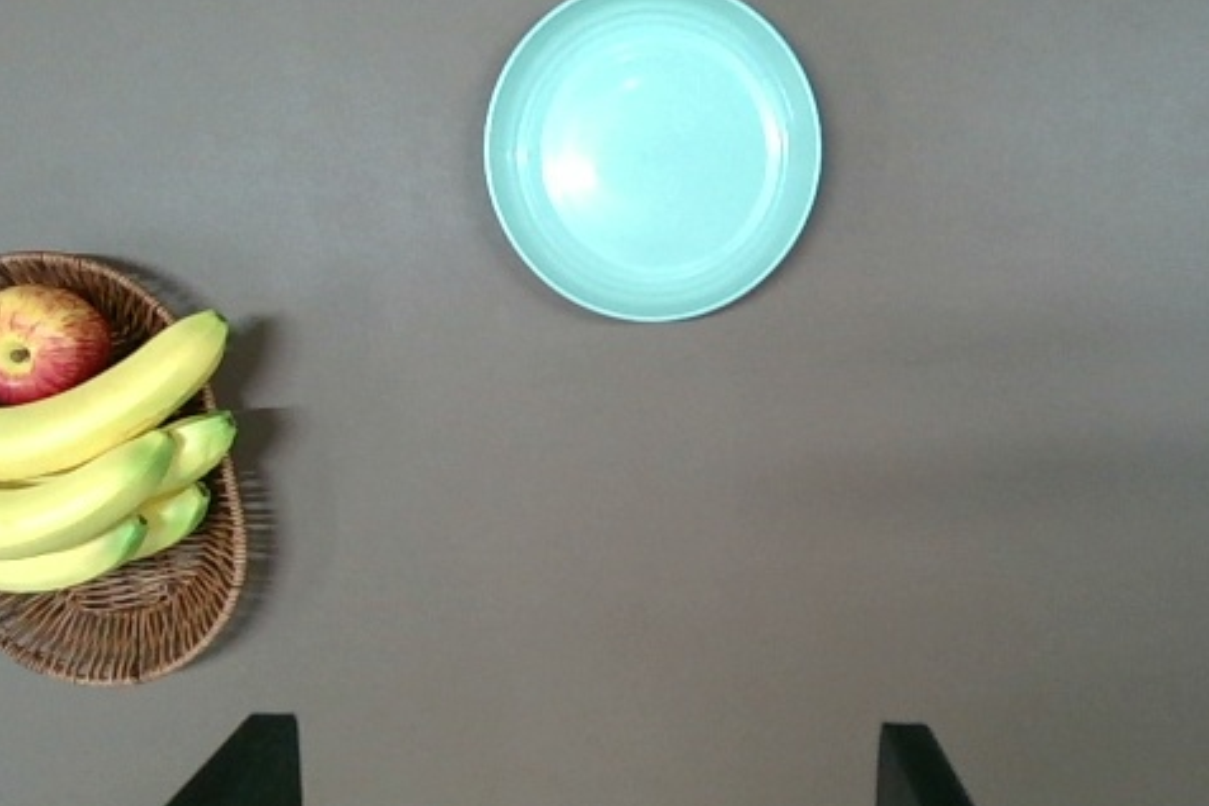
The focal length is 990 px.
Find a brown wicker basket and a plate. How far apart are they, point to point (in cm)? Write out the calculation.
Brown wicker basket: pixel (127, 627), depth: about 65.1 cm
Plate: pixel (652, 120), depth: about 59.4 cm
Difference across the image: about 47.5 cm
Depth difference = 65.1 - 59.4 = 5.7 cm
Distance = sqrt(difference across the image^2 + depth difference^2) = sqrt(47.5^2 + 5.7^2) = 47.8 cm
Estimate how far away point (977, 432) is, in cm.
62.8
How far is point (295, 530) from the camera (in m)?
0.649
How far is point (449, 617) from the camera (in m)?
0.657
